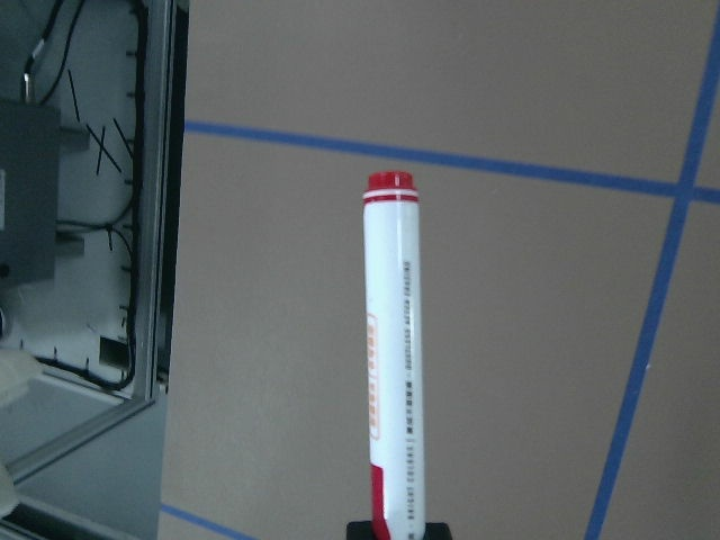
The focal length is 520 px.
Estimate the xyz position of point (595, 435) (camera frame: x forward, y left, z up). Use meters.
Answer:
(0.395, -0.178, -0.124)

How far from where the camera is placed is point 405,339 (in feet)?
0.404

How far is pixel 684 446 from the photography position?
378mm

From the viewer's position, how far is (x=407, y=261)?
123 mm

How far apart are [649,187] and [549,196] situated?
0.064 metres

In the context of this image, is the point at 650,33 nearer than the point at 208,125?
Yes

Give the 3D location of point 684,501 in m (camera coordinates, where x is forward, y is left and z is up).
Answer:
(0.384, -0.240, -0.170)

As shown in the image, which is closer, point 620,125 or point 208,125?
point 620,125

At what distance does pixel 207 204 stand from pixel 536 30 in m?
0.294

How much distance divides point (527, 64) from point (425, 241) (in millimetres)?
144

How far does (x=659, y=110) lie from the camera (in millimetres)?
345

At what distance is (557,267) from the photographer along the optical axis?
38.2 cm

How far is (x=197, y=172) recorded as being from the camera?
45.7 centimetres

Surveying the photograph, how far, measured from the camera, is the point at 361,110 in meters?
0.404

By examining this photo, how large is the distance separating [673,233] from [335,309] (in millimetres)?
256

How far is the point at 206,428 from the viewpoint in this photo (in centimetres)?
50.4

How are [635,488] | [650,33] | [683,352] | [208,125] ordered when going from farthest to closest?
[208,125] > [635,488] > [683,352] > [650,33]

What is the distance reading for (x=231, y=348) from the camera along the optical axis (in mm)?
479

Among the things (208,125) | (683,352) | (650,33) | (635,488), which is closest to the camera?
(650,33)

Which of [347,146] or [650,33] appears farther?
[347,146]

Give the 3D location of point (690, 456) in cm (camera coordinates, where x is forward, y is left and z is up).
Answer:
(37.8, -24.0, -13.4)

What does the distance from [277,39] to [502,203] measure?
218 mm
